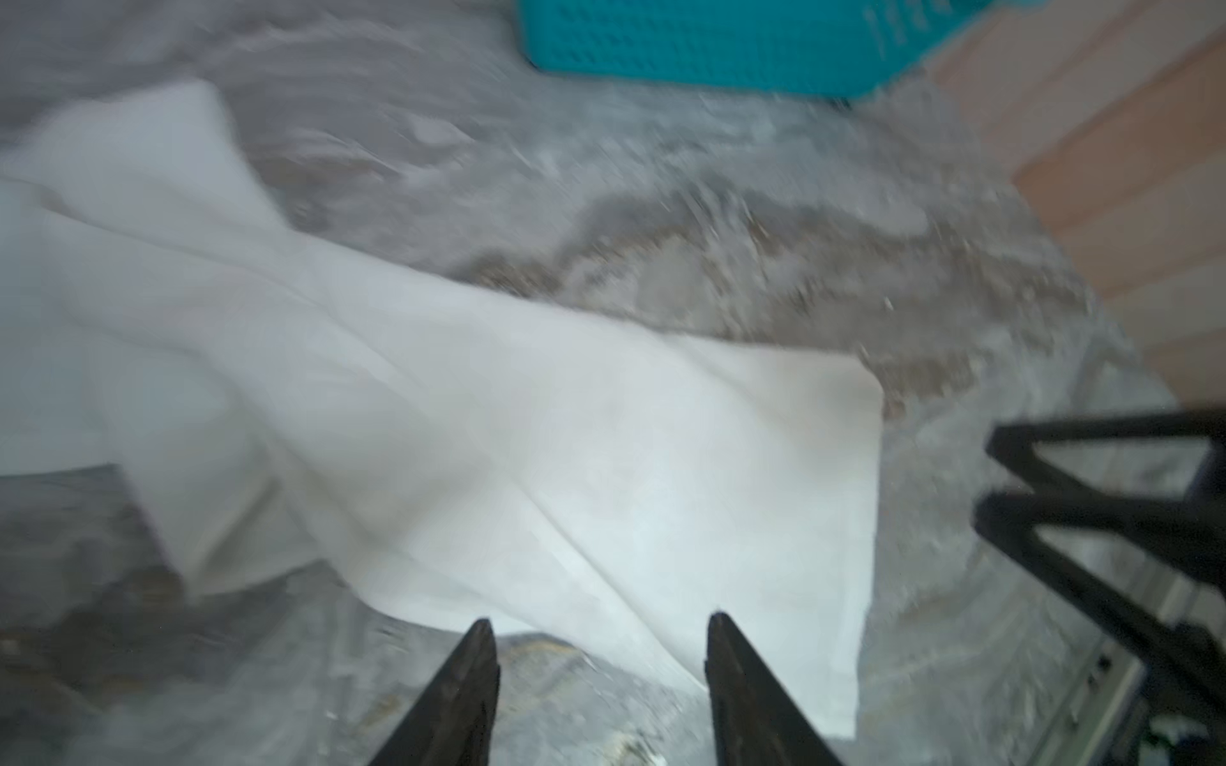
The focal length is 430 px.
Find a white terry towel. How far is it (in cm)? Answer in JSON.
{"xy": [585, 477], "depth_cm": 23.2}
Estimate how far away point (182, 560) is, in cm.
18.7
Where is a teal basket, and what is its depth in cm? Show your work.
Pixel: (827, 49)
Endpoints: (523, 49), (930, 49)
Apparent span = 930 − 523 = 407 px
Physical span ≈ 27.5 cm
Depth = focal length × physical span ÷ apparent span = 430 × 27.5 ÷ 407 = 29.1 cm
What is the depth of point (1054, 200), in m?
0.412
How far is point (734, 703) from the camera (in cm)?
7.4
